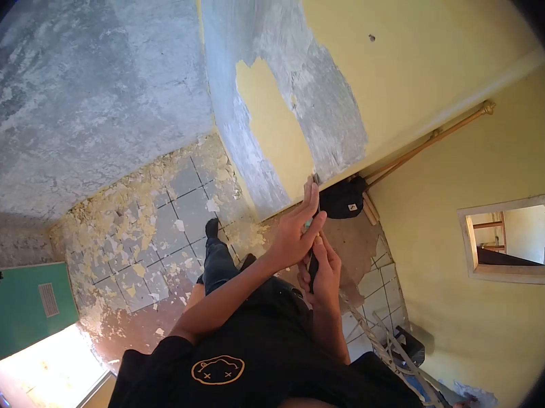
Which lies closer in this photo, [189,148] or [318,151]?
[318,151]

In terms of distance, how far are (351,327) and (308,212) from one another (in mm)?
1700

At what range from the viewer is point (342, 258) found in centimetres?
156.2

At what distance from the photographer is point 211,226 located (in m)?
1.471

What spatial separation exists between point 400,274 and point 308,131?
4.368 meters

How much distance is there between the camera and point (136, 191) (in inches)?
55.79

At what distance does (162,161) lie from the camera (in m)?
1.463

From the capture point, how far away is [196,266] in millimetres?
1425

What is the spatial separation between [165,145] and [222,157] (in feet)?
1.493

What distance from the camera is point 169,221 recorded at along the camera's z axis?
1.429 meters

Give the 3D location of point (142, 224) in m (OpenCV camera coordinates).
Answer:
(-1.011, 0.157, 1.406)

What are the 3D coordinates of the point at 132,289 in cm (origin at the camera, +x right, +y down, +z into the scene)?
(-113.5, 69.8, 131.8)

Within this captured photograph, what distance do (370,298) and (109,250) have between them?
2.251 meters

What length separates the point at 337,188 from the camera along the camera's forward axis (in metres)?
1.456

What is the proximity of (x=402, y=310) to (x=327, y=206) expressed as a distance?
132.7cm

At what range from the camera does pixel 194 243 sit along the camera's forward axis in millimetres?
1459

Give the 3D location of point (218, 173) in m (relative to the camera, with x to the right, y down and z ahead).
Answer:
(-0.407, -0.236, 1.557)

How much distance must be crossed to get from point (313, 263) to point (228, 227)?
4.057 feet

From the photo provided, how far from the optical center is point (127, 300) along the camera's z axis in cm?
129.7
